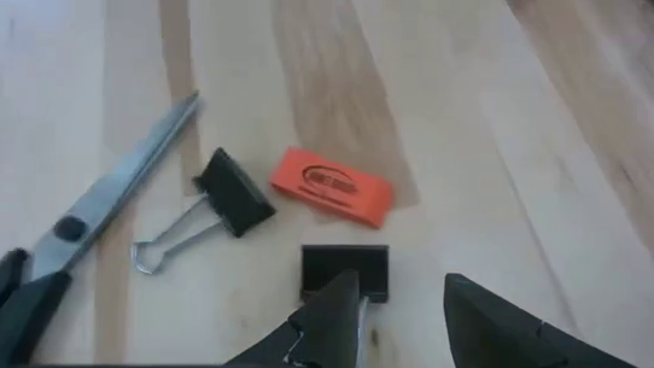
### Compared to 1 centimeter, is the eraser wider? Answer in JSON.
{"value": true}

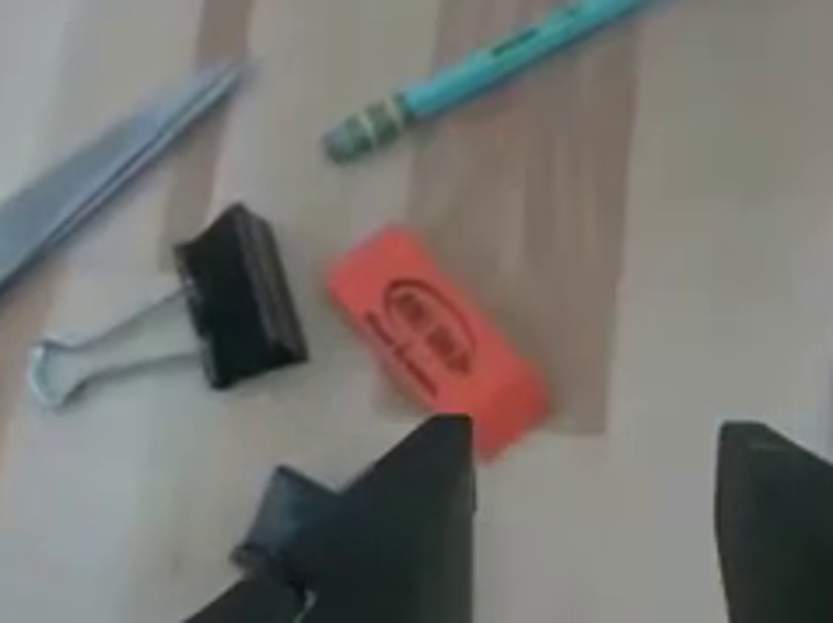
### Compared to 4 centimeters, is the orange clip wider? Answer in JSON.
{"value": false}

